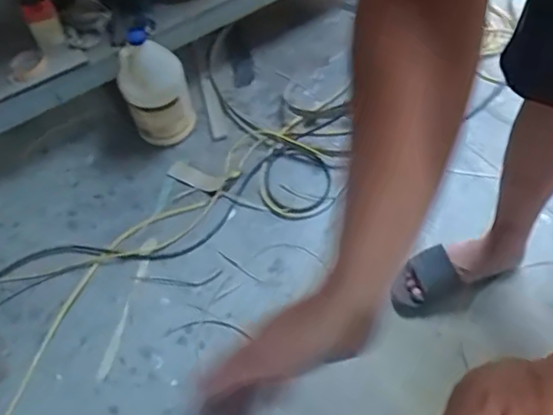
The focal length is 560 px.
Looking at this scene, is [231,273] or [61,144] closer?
[231,273]

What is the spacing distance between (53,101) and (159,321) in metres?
0.561

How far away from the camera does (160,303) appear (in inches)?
45.50

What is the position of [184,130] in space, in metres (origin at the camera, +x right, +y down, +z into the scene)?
(-0.236, -0.199, 1.422)

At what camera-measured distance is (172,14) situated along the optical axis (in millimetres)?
1383

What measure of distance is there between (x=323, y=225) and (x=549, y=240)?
57.0cm

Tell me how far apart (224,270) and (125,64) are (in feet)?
1.723

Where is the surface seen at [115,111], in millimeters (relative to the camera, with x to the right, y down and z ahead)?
(-420, -252, 1441)

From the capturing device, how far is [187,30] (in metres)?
1.378

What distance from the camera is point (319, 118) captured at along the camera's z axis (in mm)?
1393

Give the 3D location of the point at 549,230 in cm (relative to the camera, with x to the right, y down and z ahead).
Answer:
(65.7, 5.6, 135.3)

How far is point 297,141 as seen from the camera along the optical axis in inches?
54.01

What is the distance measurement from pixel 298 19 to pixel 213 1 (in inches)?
10.92

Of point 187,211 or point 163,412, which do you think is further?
point 187,211

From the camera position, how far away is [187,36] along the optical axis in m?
1.380

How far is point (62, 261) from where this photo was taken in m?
1.228

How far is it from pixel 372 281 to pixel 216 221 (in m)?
0.894

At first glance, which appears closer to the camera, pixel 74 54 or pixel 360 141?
pixel 360 141

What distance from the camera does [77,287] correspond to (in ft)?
3.909

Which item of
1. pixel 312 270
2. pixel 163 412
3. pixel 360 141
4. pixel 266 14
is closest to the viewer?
pixel 360 141

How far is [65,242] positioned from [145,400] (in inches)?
17.09

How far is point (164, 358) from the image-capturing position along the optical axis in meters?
1.095

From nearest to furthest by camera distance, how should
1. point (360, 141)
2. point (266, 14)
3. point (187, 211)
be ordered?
point (360, 141), point (187, 211), point (266, 14)
